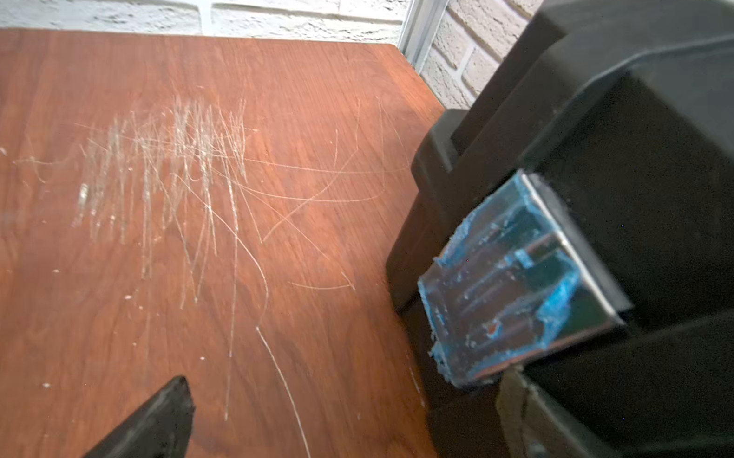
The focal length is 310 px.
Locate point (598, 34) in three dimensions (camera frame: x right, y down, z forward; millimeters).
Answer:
(63, -50, 87)

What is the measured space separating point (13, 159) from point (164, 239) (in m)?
0.116

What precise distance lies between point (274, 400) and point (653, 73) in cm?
18.7

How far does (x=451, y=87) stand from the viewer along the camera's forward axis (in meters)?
0.439

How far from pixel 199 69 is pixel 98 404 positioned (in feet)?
0.888

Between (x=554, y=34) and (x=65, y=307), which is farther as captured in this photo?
(x=65, y=307)

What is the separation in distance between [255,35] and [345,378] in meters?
0.379

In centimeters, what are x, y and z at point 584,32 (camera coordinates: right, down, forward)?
(6.1, -5.2, 8.9)

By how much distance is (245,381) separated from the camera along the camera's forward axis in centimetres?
16.4

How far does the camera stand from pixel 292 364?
0.573ft

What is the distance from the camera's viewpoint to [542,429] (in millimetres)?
85

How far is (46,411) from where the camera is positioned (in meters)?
0.136

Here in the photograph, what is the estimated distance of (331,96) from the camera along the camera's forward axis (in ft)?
1.070

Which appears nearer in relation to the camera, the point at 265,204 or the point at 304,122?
the point at 265,204

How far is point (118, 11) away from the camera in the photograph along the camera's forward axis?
0.303 meters

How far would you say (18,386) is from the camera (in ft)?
0.451

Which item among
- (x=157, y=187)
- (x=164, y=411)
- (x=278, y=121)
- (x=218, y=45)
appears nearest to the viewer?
(x=164, y=411)

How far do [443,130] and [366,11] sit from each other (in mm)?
355

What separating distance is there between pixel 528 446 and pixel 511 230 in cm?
5.6

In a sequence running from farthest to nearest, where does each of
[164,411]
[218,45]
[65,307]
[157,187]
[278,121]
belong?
[218,45]
[278,121]
[157,187]
[65,307]
[164,411]

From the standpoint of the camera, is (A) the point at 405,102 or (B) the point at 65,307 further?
(A) the point at 405,102

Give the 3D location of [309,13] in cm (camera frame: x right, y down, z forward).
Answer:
(-7.4, -25.5, 38.2)

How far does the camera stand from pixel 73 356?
0.488 feet
